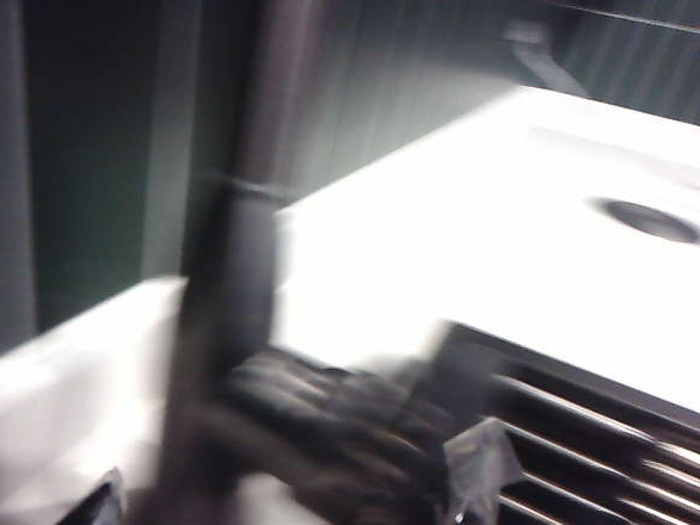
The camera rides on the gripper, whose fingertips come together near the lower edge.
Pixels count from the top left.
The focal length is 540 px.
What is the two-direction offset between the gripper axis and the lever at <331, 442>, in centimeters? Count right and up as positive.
1.0, -2.8
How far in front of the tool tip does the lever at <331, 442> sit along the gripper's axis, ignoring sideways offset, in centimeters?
4.3
